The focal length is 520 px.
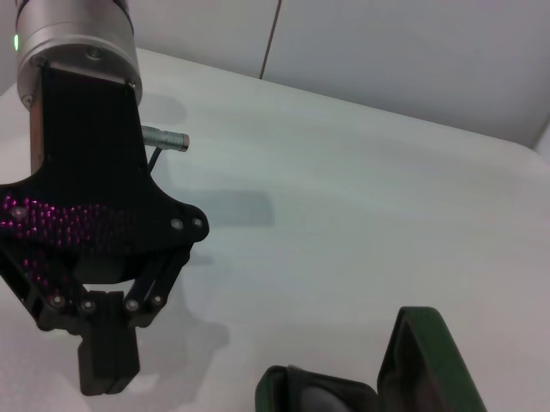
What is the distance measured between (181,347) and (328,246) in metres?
0.176

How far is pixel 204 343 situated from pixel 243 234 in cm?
12.1

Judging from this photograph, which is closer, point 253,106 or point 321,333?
point 321,333

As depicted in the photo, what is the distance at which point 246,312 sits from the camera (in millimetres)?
379

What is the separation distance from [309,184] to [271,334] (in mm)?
207

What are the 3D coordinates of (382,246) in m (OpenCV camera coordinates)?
(0.097, 0.037, 0.493)

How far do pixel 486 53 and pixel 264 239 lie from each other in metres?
0.471

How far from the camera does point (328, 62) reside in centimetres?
72.2

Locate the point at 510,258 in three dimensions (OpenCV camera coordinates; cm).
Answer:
(23.9, 5.3, 54.5)

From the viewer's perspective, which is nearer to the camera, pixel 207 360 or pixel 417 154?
pixel 207 360

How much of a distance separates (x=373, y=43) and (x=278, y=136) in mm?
222

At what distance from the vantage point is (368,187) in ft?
1.872

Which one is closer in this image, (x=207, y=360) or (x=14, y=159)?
(x=207, y=360)

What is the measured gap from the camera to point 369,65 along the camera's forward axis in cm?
72.9

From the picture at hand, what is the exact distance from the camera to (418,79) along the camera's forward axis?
0.747 m

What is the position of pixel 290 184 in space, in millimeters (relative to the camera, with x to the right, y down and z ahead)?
(9, -23, 525)

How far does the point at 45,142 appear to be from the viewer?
239 millimetres

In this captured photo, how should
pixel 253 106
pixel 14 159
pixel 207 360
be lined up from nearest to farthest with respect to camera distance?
pixel 207 360 → pixel 14 159 → pixel 253 106

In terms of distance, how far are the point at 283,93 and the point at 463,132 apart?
0.931 ft

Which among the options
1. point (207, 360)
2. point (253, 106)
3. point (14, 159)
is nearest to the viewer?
point (207, 360)

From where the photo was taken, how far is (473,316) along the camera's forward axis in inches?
17.82

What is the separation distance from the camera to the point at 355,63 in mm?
725

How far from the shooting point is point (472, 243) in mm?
545
